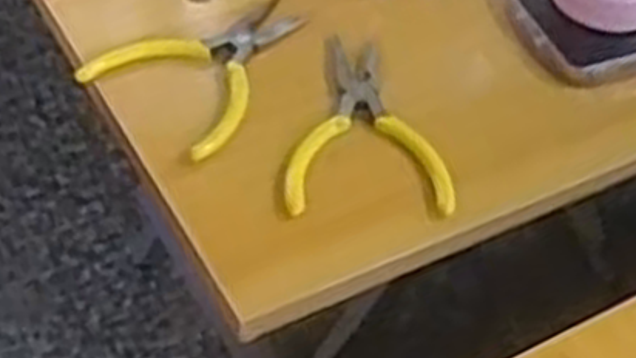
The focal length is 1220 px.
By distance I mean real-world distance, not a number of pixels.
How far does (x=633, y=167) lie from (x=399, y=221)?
126mm

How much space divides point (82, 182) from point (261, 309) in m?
0.702

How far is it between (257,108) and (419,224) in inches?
3.95

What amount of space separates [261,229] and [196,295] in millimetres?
578

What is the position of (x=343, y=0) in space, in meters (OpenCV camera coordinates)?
(0.013, -0.094, 0.640)

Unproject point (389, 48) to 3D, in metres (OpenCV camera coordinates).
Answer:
(0.036, -0.066, 0.611)

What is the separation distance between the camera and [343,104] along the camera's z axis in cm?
58.5

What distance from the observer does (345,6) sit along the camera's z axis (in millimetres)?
636

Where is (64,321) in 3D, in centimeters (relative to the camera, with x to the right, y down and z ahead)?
(-21.9, 12.3, 107.8)

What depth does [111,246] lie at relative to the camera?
1128 mm

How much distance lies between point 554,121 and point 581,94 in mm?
21

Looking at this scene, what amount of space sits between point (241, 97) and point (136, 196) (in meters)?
0.601

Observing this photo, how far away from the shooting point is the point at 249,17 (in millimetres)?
621

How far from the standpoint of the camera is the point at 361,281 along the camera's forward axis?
1.723ft

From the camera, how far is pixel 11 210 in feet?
3.784

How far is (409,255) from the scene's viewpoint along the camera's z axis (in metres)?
0.533

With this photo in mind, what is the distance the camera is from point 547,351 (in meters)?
0.460

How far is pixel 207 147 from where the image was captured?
0.558 m
